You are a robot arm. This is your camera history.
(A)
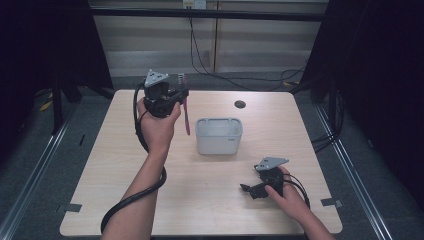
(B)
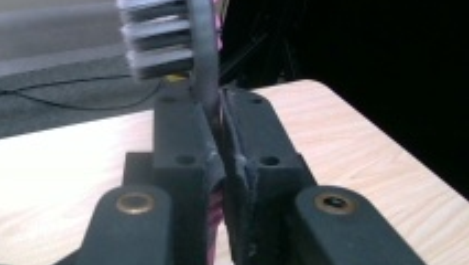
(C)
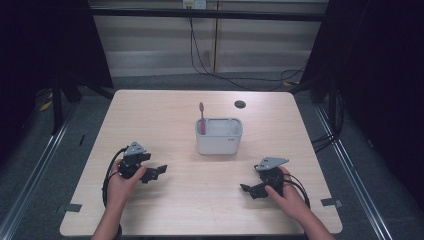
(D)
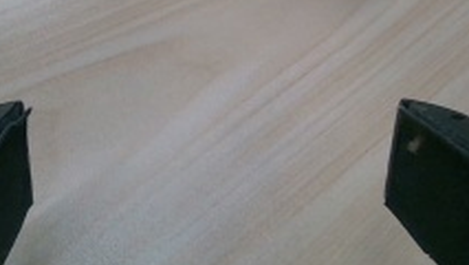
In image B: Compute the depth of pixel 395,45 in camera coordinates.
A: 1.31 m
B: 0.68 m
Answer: A
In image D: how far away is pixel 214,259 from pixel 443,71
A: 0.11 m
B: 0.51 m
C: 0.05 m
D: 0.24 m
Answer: A
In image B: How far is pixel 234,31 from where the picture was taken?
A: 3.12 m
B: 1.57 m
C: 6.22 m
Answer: B
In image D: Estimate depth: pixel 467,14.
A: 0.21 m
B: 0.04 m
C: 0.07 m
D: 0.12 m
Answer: A
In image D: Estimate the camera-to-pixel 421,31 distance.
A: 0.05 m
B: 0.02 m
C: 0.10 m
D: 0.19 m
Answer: D
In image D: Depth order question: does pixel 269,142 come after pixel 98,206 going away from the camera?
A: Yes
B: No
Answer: A
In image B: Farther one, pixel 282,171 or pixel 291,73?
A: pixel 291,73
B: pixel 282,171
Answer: A
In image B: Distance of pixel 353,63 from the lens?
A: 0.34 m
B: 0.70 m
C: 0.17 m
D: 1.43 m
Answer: D
